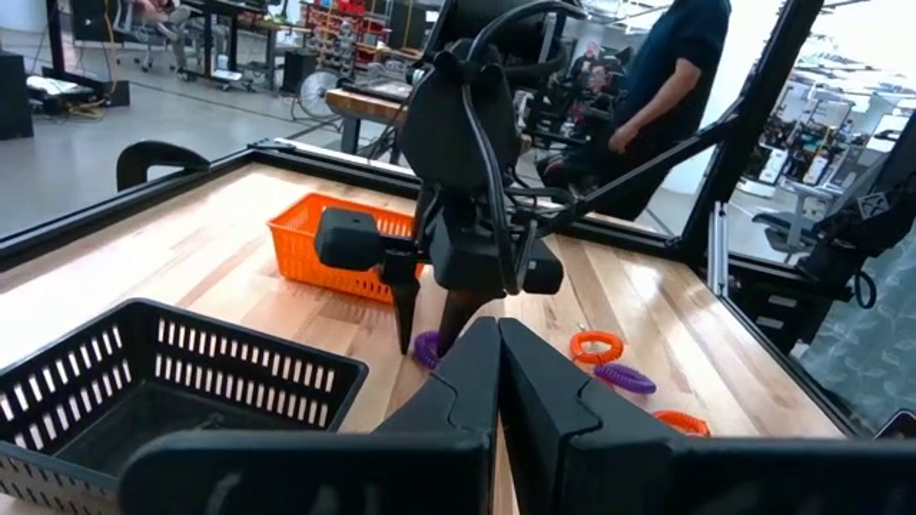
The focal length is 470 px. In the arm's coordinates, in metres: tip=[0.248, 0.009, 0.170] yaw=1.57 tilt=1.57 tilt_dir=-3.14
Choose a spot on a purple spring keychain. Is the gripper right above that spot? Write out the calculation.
Purple spring keychain: at (616, 372)
Where the gripper would land: below the image
Offset right in the image ≈ 0.158 m
Offset up in the image ≈ 0.253 m
Image right, in the arm's axes = (cos(yaw), sin(yaw)) = (cos(1.57), sin(1.57)) = (0.001, 1.000)
Image up, in the arm's axes = (-sin(yaw), cos(yaw)) = (-1.000, 0.001)
Move = offset right × image right + offset up × image up = 0.158 × (0.001, 1.000) + 0.253 × (-1.000, 0.001) = (-0.253, 0.158) m
Goal = tip + move = (0.248, 0.009) + (-0.253, 0.158) = (-0.005, 0.167) m
Length of the move = √((-0.253)² + 0.158²) = 0.298 m
Lined up (within 0.02 m)? 0.298 ≥ 0.02, so no
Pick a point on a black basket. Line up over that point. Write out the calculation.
Black basket: at (161, 371)
Where the gripper would land: below the image
Offset right in the image ≈ -0.175 m
Offset up in the image ≈ 0.154 m
Image right, in the arm's axes = (cos(yaw), sin(yaw)) = (cos(1.57), sin(1.57)) = (0.001, 1.000)
Image up, in the arm's axes = (-sin(yaw), cos(yaw)) = (-1.000, 0.001)
Move = offset right × image right + offset up × image up = -0.175 × (0.001, 1.000) + 0.154 × (-1.000, 0.001) = (-0.154, -0.175) m
Goal = tip + move = (0.248, 0.009) + (-0.154, -0.175) = (0.094, -0.166) m
Length of the move = √((-0.154)² + (-0.175)²) = 0.233 m
Lined up before moving (within 0.02 m)? 0.233 ≥ 0.02, so no
